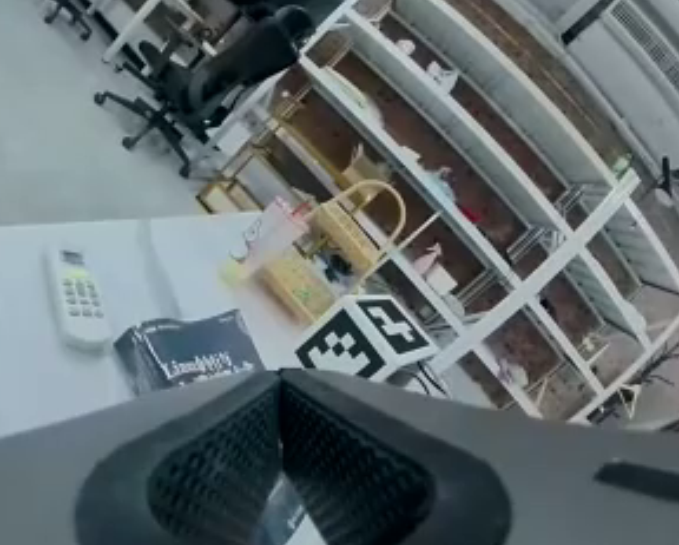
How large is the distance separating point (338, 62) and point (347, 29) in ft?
1.104

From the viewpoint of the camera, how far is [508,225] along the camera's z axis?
255.2 centimetres

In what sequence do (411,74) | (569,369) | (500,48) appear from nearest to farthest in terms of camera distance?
1. (411,74)
2. (500,48)
3. (569,369)

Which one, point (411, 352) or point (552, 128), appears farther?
point (552, 128)

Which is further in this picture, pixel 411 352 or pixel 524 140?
pixel 524 140

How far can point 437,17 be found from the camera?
6.135ft

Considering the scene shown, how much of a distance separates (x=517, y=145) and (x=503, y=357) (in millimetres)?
1574

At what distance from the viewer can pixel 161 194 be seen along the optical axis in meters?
1.534

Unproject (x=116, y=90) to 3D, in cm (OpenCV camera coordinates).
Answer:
(-143.2, -114.3, 179.9)

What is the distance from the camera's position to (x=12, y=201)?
73.9cm

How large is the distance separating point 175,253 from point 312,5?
7.440ft

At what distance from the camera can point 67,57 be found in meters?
1.470

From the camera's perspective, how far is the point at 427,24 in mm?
2042

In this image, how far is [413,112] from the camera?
7.982 feet

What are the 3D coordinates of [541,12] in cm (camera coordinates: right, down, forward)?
(159.3, -178.8, 207.7)

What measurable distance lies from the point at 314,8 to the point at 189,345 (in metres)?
2.452

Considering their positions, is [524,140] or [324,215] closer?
[324,215]

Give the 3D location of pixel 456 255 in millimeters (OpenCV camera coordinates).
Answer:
(841, -102, 2589)

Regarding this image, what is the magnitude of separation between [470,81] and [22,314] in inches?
110.12

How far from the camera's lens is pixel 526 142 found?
2387 mm

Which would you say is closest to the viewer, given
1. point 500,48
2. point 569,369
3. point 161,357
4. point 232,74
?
point 161,357

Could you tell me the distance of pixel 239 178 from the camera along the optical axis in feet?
6.761

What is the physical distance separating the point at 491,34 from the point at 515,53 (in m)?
0.227
